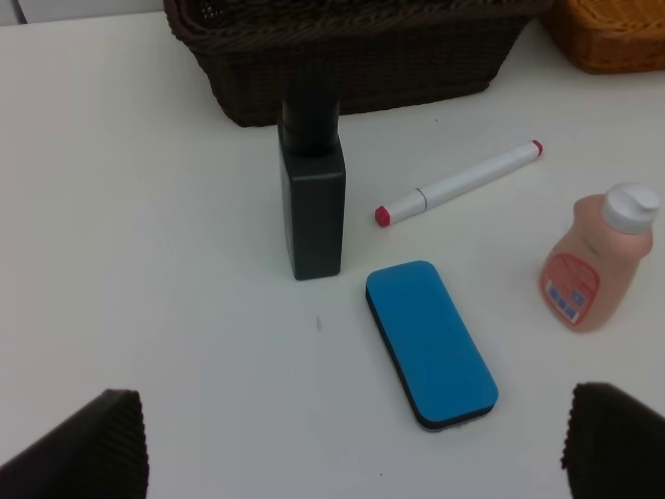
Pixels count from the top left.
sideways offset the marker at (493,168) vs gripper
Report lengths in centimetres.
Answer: 13.0 cm to the right
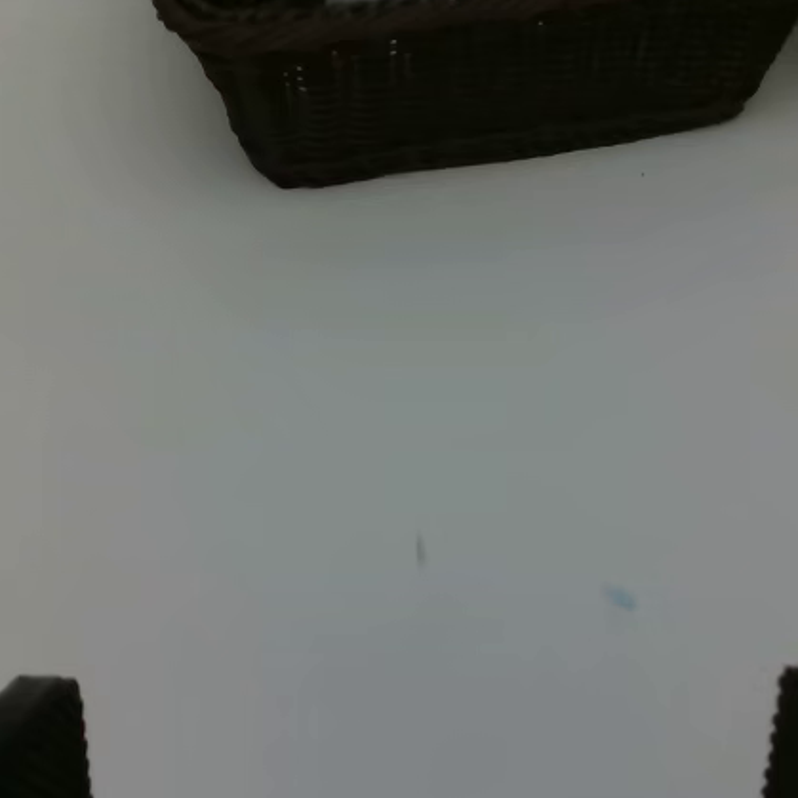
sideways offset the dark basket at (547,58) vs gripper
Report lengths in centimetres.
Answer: 6.6 cm to the right
